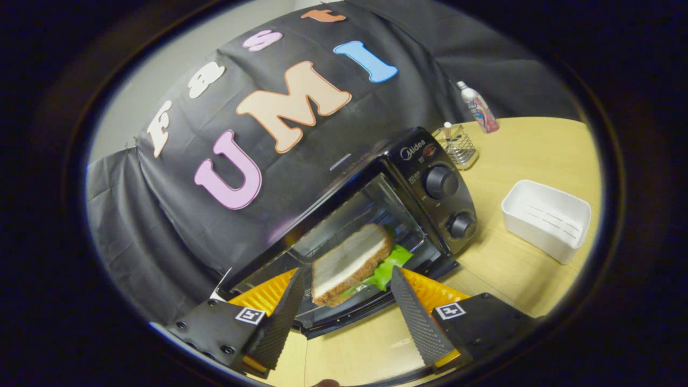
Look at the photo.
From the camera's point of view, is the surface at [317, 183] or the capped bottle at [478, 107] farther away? The surface at [317, 183].
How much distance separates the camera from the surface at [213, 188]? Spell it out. Twenty-two inches.
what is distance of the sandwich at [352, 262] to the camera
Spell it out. Seven inches.
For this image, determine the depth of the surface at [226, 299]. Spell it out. Six inches.
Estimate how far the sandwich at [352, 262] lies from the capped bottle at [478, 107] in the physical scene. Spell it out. Twenty-one inches.
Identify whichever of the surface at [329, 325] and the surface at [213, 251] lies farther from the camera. The surface at [213, 251].
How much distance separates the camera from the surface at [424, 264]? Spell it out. Eight inches.
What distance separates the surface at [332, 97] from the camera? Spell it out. Twenty-one inches.
